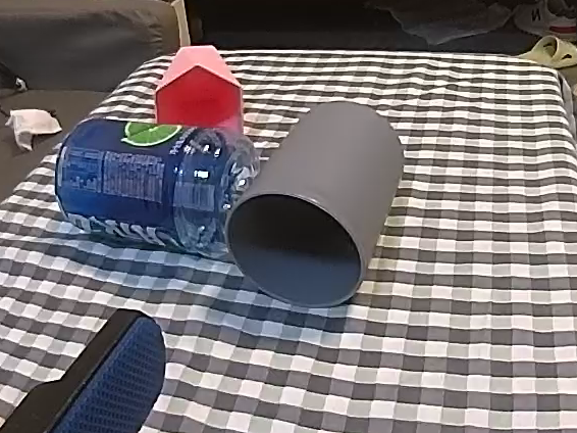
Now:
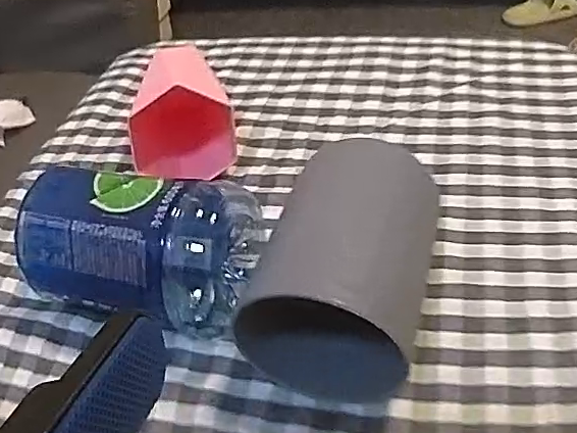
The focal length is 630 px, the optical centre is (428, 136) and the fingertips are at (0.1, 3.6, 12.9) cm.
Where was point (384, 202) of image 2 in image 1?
[355, 143]
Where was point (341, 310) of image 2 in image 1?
[313, 207]
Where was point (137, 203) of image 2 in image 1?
[159, 140]
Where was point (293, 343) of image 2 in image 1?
[275, 256]
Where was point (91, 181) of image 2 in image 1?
[122, 127]
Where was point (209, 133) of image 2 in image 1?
[222, 112]
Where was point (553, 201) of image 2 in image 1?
[506, 172]
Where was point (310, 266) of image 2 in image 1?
[291, 176]
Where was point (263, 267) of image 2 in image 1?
[255, 181]
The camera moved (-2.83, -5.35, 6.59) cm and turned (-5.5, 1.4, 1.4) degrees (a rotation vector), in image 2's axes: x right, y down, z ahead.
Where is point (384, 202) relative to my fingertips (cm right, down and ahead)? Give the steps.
Same point in image 1: (355, 143)
Lens distortion: small
Corrected for the turn = (355, 143) rotated by (5.5, -1.4, -1.4) degrees = (339, 84)
Shift in y = 84 − 202 = -118 px
Pixels from centre = 84 − 136 = -52 px
Depth = (focal length × move down − pixels from centre × move ahead) ÷ shift = (630 × (-5.35) − (-52) × 6.59) ÷ (-118) = (-3370.5 − (-342.68)) ÷ (-118) = -3027.82 ÷ (-118) = 25.7 cm
Right of the camera = (x − centre x) × depth ÷ focal length = (384 − 428) × 25.7 ÷ 630 = -1.8 cm
Down from the camera = (y − centre y) × depth ÷ focal length = (202 − 136) × 25.7 ÷ 630 = 2.7 cm
Offset = (right, down, depth) − fingertips = (-1.8, 2.7, 25.7) − (0.1, 3.6, 12.9) = (-1.9, -0.9, 12.8) cm
Between the fingers? no
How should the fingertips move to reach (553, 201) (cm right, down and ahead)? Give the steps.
Same point in image 1: (506, 172)
Lens distortion: small
Corrected for the turn = (506, 172) rotated by (5.5, -1.4, -1.4) degrees = (490, 110)
Shift in y = 110 − 201 = -91 px
Pixels from centre = 110 − 136 = -26 px
Depth = (focal length × move down − pixels from centre × move ahead) ÷ shift = (630 × (-5.35) − (-26) × 6.59) ÷ (-91) = (-3370.5 − (-171.34)) ÷ (-91) = -3199.16 ÷ (-91) = 35.2 cm
Right of the camera = (x − centre x) × depth ÷ focal length = (553 − 428) × 35.2 ÷ 630 = 7.0 cm
Down from the camera = (y − centre y) × depth ÷ focal length = (201 − 136) × 35.2 ÷ 630 = 3.6 cm
Offset = (right, down, depth) − fingertips = (7.0, 3.6, 35.2) − (0.1, 3.6, 12.9) = (6.9, 0.0, 22.3) cm
Between the fingers? no
